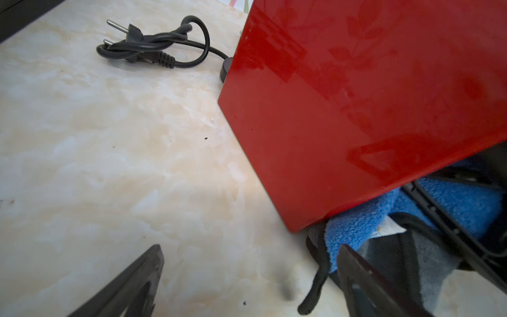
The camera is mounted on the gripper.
Operator: how to center the jaws on the red machine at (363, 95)? left or right, up or down, how much
Use centimeters. Just the number. Use signs: + is left and up.
Robot: [-6.6, 7.0]
Operator: Which way is the fluffy blue cloth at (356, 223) from the gripper, left or right?
Robot: right
Operator: Along the direction of approach, how far does the fluffy blue cloth lie ahead of the tips (centimeters)? Just the number.
Robot: 2.7
Operator: How far does the hand have to reach forward to get level with the red machine (centimeters)? Just the number.
Robot: 4.5
